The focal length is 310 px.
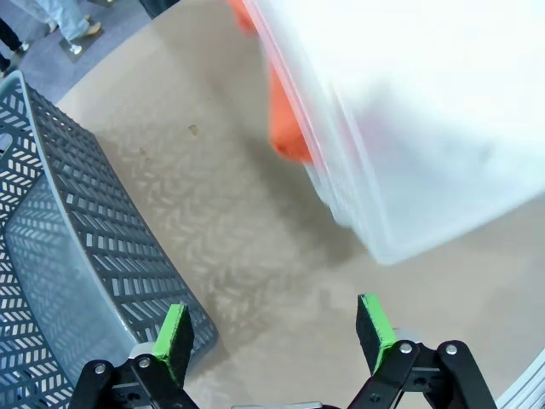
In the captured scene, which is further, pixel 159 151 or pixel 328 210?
pixel 159 151

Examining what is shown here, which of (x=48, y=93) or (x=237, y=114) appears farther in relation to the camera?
(x=48, y=93)

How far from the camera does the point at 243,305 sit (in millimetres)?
254

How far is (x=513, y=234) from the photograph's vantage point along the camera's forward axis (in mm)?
228

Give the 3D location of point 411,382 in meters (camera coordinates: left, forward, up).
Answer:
(-0.047, 0.084, -0.059)

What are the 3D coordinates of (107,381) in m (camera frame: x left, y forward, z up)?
(0.053, 0.078, -0.057)

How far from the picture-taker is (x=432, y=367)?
83 mm

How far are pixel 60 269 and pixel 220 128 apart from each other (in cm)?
23.8

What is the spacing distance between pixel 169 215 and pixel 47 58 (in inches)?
88.05

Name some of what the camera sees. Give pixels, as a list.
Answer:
- grey mesh basket [77, 247]

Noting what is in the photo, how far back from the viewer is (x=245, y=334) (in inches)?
9.82

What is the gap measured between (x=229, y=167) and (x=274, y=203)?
2.12 inches

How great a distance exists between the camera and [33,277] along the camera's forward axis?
0.945ft

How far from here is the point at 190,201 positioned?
278 mm

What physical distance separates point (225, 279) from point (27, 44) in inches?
107.94

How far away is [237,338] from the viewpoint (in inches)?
9.82

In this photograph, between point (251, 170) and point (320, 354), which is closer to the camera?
point (320, 354)

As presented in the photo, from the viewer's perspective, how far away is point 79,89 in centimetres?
33.1
